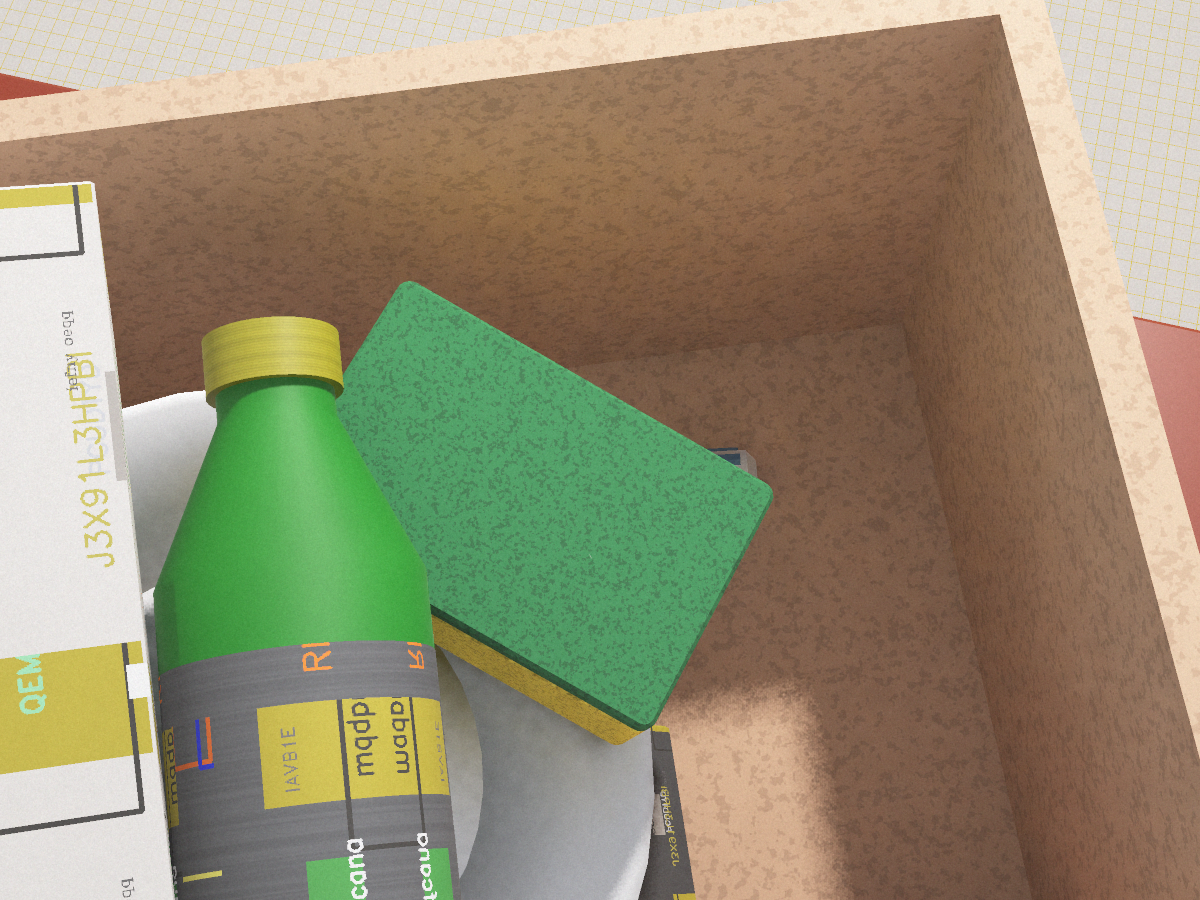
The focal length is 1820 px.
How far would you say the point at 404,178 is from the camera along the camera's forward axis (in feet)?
1.52

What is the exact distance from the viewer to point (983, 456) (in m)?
0.51

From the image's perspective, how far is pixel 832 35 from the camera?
1.415ft

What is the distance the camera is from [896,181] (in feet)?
1.64

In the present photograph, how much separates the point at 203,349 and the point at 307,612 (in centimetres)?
7.1

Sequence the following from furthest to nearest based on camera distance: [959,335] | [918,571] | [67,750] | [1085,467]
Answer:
[918,571]
[959,335]
[1085,467]
[67,750]

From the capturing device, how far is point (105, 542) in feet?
1.06

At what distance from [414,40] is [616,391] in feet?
3.67

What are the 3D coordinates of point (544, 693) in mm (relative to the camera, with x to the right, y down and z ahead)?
(-13, 58, 435)

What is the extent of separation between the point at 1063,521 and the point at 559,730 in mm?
135

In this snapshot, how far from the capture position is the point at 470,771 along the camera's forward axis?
45.8 centimetres

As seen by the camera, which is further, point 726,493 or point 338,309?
point 338,309

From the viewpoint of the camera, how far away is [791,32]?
1.417 ft

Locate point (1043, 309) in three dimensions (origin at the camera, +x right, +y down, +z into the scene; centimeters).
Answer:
(10.5, -3.3, 43.0)

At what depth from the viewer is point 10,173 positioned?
17.16 inches

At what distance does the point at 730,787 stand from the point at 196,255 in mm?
215

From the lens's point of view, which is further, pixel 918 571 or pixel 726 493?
pixel 918 571
